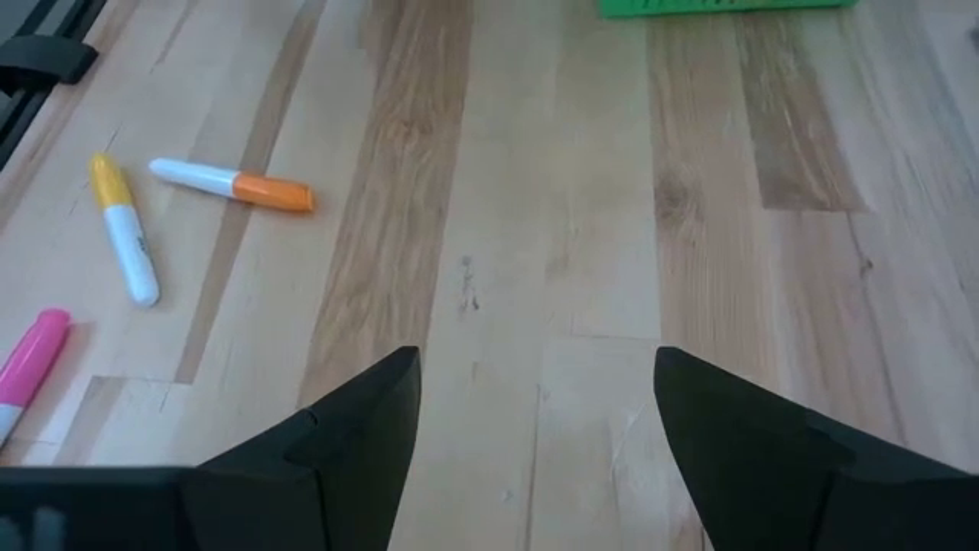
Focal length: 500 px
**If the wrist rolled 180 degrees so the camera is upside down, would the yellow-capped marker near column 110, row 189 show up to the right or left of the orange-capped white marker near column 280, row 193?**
Right.

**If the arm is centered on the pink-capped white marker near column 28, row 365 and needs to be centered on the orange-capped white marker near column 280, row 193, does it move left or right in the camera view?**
Right.

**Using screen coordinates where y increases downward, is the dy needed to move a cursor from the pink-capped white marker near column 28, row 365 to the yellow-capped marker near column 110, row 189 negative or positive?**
Negative.

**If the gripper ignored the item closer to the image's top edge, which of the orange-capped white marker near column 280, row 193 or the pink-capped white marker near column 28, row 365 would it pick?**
The pink-capped white marker.

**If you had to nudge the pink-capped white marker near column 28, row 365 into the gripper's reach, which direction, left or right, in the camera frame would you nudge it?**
Right.

